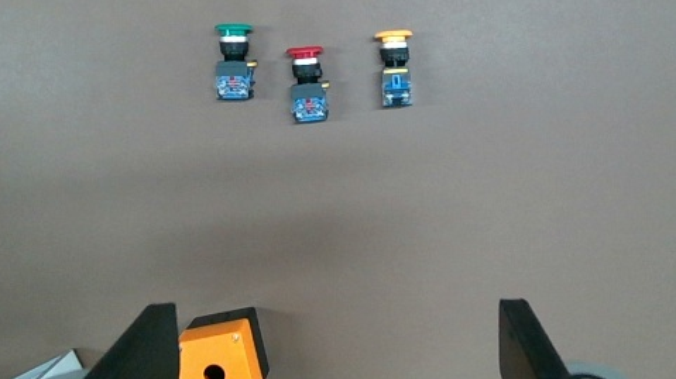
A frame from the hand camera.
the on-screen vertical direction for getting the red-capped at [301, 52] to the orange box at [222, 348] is down
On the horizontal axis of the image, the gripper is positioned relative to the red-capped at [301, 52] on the right.
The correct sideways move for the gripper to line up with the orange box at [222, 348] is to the left.
